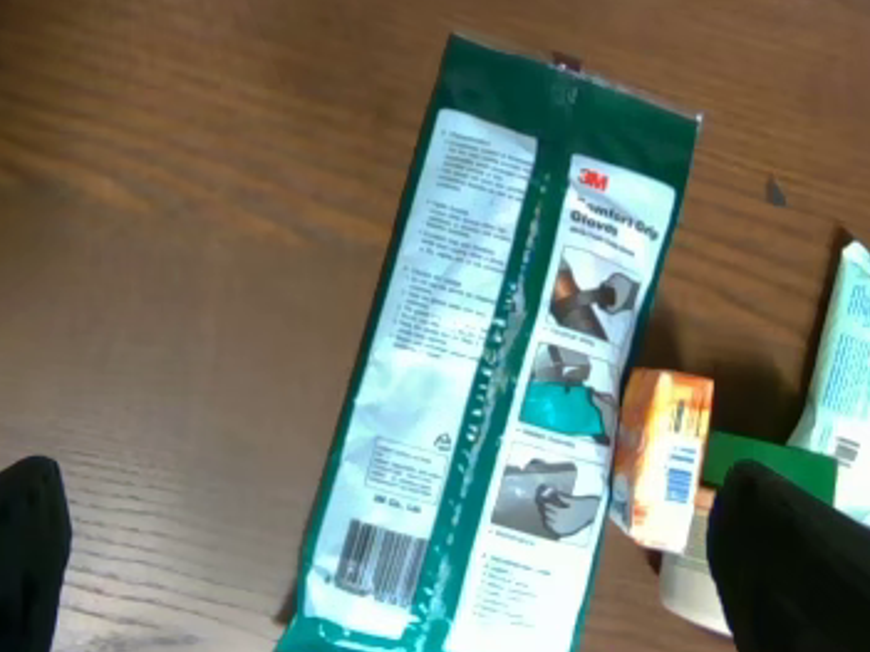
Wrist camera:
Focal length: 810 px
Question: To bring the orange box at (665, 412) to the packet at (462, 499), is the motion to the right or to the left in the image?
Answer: left

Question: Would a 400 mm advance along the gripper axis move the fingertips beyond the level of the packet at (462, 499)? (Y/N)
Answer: Y

